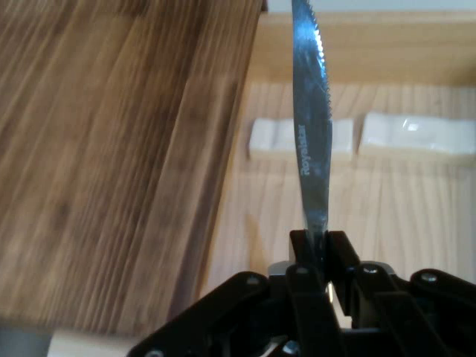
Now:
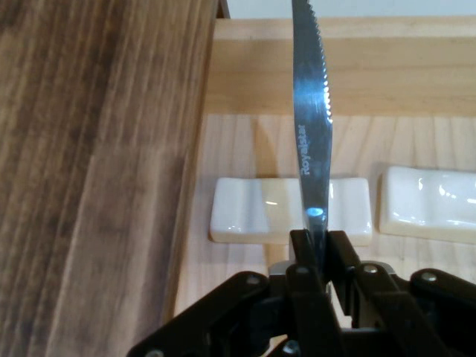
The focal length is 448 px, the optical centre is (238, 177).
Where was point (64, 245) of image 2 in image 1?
[171, 123]
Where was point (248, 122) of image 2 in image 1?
[278, 87]
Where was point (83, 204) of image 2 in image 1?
[182, 104]
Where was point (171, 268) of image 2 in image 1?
[228, 134]
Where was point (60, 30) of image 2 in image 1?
[169, 16]
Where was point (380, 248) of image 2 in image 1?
[359, 163]
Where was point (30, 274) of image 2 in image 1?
[153, 136]
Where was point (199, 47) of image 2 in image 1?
[250, 25]
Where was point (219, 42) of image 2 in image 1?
[262, 26]
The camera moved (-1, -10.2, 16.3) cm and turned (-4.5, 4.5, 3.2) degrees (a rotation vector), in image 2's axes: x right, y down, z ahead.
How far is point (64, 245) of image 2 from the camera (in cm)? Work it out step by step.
In image 1: (171, 123)
Lens distortion: small
With the camera's turn undone = (171, 123) rotated by (4.5, -4.5, -3.2) degrees = (129, 91)
Parallax in y = 91 - 245 = -154 px
Pixels from centre = 91 - 177 = -86 px
Depth = (focal length * move down - pixels from centre * move ahead) / parallax = (448 * (-10.2) - (-86) * 16.3) / (-154) = (-4569.6 - (-1401.8)) / (-154) = -3167.8 / (-154) = 20.6 cm
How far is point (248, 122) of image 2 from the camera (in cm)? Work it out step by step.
In image 1: (278, 87)
Lens distortion: small
With the camera's turn undone = (278, 87) rotated by (4.5, -4.5, -3.2) degrees = (237, 49)
Parallax in y = 49 - 122 = -73 px
Pixels from centre = 49 - 177 = -128 px
Depth = (focal length * move down - pixels from centre * move ahead) / parallax = (448 * (-10.2) - (-128) * 16.3) / (-73) = (-4569.6 - (-2086.4)) / (-73) = -2483.2 / (-73) = 34.0 cm
